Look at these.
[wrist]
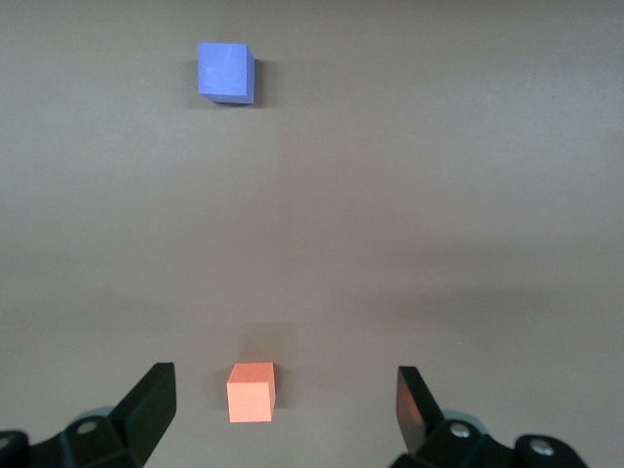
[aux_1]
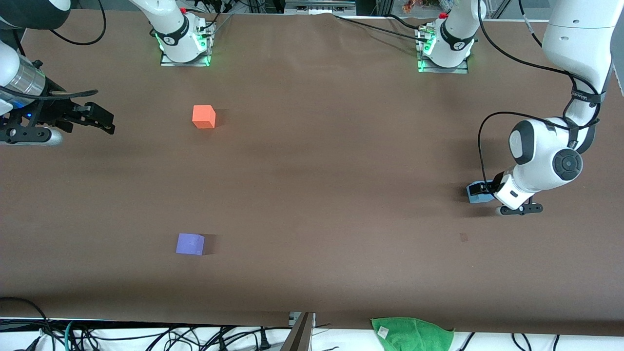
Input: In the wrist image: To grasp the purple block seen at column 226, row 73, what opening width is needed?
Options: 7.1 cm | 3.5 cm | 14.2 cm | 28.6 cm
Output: 7.1 cm
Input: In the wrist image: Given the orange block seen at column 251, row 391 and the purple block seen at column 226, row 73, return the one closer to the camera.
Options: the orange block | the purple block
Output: the purple block
